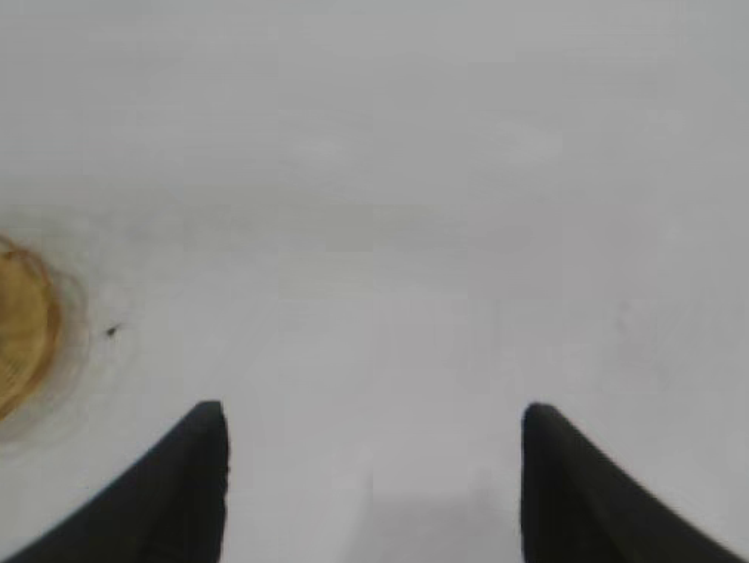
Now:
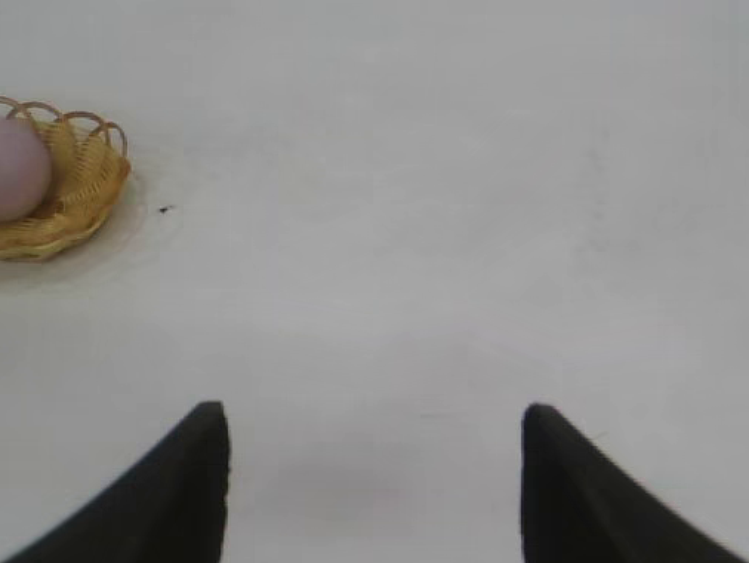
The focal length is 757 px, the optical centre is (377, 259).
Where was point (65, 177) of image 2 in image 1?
out of view
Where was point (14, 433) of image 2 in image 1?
out of view
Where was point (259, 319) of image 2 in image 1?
[238, 481]
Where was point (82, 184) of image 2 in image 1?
[10, 312]
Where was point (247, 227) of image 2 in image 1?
[209, 349]
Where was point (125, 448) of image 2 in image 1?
out of view
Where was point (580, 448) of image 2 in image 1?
on the gripper
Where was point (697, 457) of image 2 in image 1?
out of view
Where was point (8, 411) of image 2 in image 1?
out of view
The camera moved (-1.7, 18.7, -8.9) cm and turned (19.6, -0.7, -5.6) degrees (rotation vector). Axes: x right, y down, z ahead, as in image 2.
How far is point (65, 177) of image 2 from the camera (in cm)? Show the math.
In image 1: out of view, so can't triangulate
Estimated depth ≈ 46.8 cm
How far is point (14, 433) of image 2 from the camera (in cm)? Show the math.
In image 1: out of view, so can't triangulate
Estimated depth ≈ 36.5 cm
